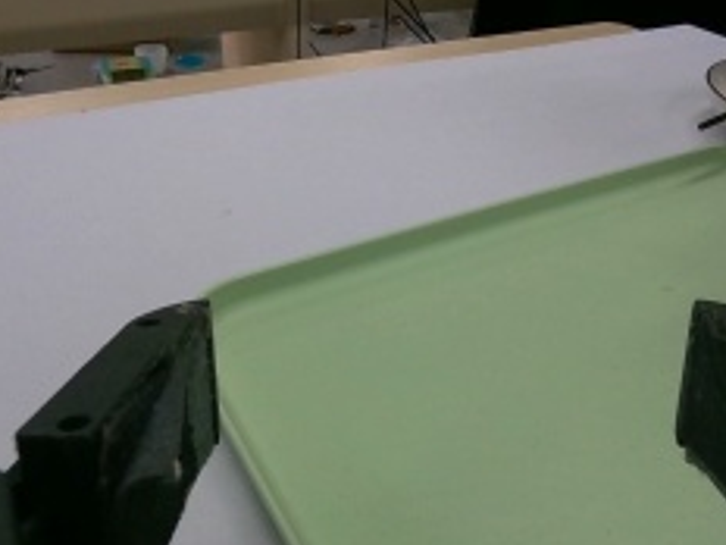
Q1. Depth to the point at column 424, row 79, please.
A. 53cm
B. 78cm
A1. A

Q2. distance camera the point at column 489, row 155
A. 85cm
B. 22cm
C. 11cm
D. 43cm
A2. D

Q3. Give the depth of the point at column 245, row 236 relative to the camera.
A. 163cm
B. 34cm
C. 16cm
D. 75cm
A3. B

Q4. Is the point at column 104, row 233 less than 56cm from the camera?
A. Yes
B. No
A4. A

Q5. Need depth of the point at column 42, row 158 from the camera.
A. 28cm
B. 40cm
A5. B

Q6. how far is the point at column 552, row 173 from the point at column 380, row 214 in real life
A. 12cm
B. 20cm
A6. A

